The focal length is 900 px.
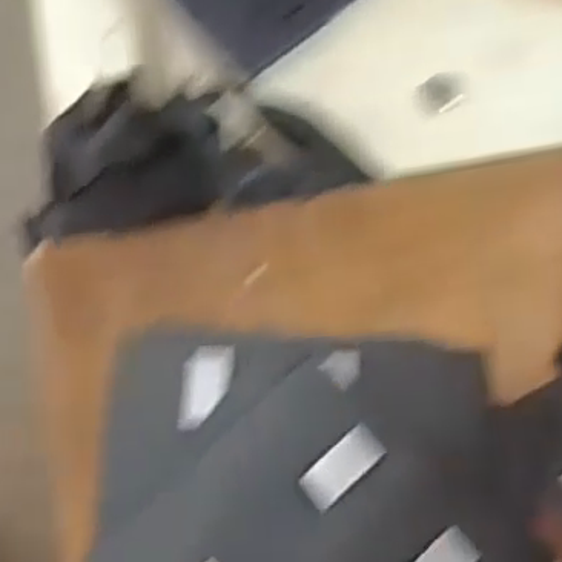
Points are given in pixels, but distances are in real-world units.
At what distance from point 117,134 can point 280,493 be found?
0.215 m

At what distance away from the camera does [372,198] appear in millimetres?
536

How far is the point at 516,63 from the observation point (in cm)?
57.8

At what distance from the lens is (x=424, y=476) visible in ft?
1.545

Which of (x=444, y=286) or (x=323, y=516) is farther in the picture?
(x=444, y=286)

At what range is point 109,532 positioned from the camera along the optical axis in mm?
464

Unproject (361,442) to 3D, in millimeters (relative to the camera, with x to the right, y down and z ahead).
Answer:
(42, 84, 476)

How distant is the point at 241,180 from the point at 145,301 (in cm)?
9.4

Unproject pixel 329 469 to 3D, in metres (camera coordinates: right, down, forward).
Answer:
(0.025, 0.097, 0.473)

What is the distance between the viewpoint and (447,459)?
0.476m

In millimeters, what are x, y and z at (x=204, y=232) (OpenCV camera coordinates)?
(-45, -29, 525)

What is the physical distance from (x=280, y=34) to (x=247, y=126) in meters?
0.074

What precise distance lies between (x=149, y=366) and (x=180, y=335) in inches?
0.96

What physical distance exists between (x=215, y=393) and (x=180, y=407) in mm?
21

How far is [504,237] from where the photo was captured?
52.7 centimetres

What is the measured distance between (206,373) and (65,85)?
0.210 m

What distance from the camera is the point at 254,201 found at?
0.532 m

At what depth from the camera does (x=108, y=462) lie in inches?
18.85

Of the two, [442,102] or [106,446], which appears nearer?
[106,446]

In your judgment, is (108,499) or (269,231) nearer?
(108,499)

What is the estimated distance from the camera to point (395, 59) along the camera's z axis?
0.571 m
